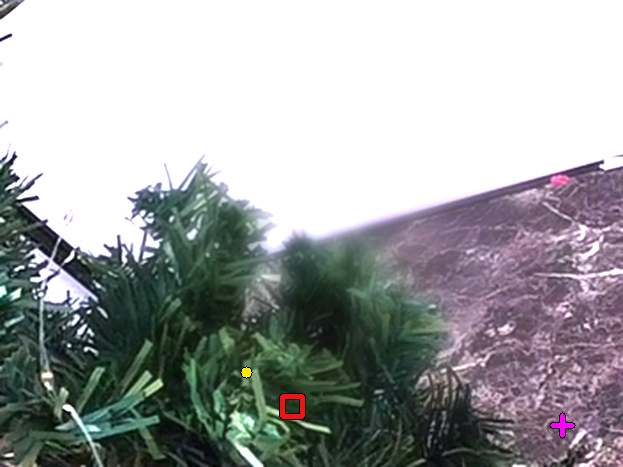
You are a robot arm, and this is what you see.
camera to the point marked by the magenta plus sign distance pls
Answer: 41.1 cm
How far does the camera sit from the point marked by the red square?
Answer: 13.0 cm
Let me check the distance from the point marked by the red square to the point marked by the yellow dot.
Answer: 1.3 cm
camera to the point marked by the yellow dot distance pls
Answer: 13.0 cm
